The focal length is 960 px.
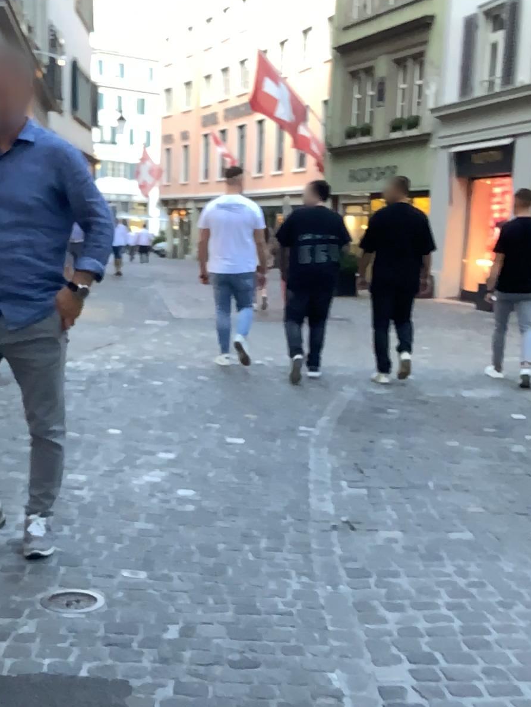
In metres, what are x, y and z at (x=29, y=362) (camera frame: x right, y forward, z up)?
(-0.84, 3.38, -0.03)

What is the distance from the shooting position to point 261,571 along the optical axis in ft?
11.6

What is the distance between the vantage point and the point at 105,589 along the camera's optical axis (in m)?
3.24

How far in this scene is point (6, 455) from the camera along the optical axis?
15.8 ft

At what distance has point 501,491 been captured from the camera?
190 inches

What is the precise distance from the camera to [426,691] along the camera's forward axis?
8.63 ft

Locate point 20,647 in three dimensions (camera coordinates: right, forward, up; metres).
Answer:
(-0.71, 2.73, -0.86)

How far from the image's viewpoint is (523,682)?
2693 millimetres

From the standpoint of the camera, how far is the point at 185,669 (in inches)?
105

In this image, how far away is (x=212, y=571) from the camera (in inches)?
138

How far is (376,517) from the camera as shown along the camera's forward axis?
4310mm

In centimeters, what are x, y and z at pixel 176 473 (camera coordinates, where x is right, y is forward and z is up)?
(-45, 482, -61)
